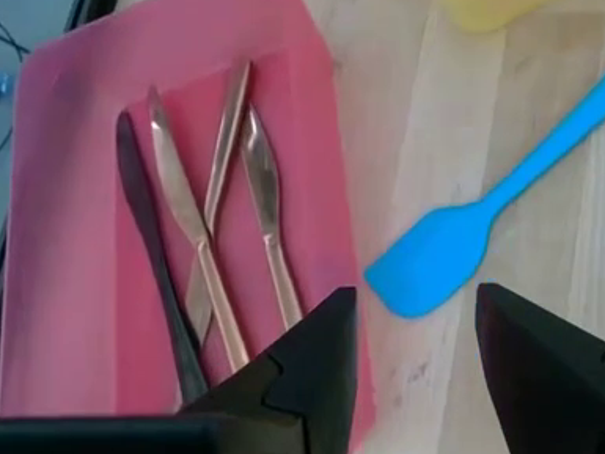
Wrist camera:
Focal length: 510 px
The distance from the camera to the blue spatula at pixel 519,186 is 23.4 cm.
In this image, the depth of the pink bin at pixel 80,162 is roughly 35.8 cm.
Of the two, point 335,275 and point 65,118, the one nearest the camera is point 335,275.
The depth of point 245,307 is 29.8 cm.
